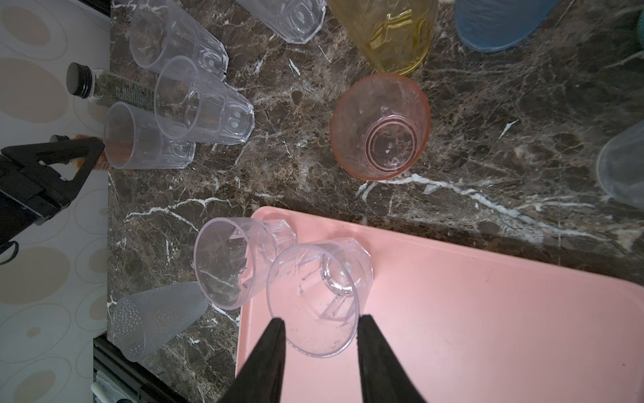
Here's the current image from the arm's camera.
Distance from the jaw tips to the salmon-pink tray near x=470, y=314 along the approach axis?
78 mm
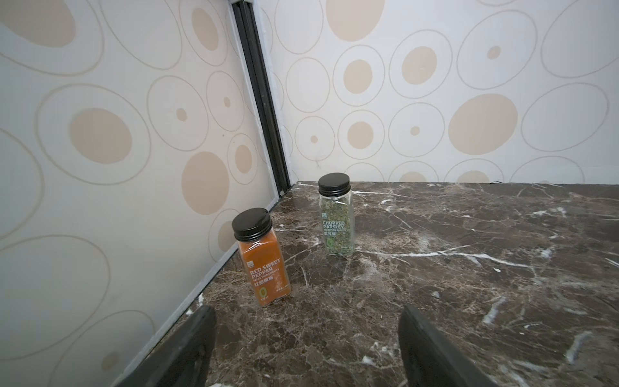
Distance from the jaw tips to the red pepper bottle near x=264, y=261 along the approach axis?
122 mm
